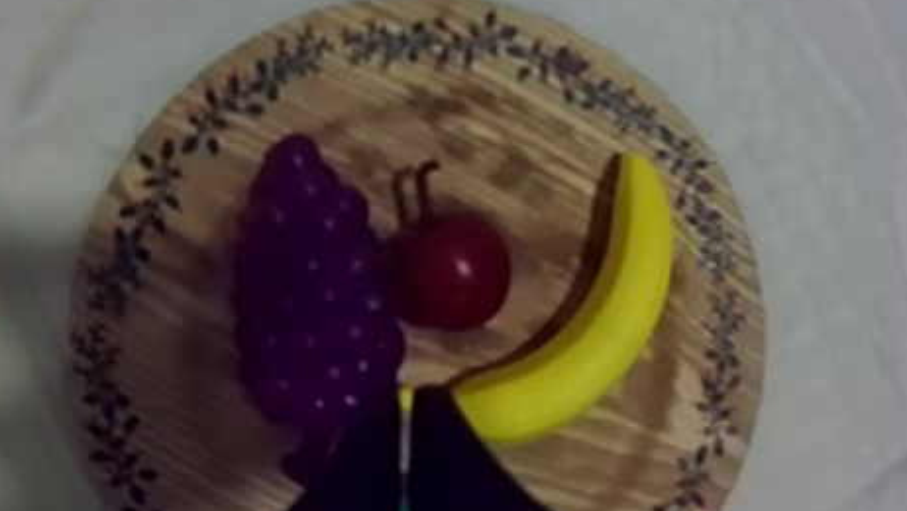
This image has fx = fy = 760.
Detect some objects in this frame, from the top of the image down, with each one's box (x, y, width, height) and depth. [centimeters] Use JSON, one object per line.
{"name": "purple toy grapes", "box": [234, 136, 170, 347], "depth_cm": 28.3}
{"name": "yellow toy banana", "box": [455, 153, 218, 289], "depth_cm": 30.8}
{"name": "red toy cherry", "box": [391, 161, 121, 169], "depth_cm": 29.7}

